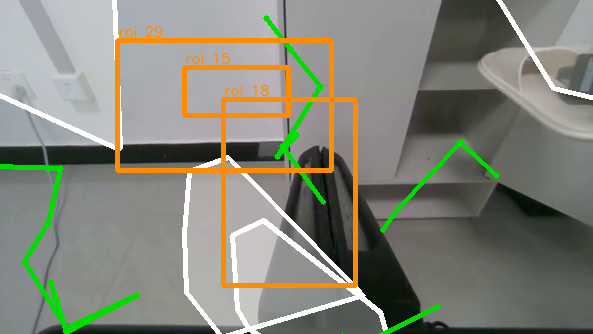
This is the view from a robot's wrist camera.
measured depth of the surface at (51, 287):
0.639 meters
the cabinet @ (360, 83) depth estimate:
0.517 meters
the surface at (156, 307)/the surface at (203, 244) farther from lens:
the surface at (203, 244)
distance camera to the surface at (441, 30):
0.691 meters
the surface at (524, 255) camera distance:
0.688 meters
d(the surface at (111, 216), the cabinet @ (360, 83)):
0.688 meters
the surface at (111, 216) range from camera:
0.770 meters
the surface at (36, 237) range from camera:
0.727 meters
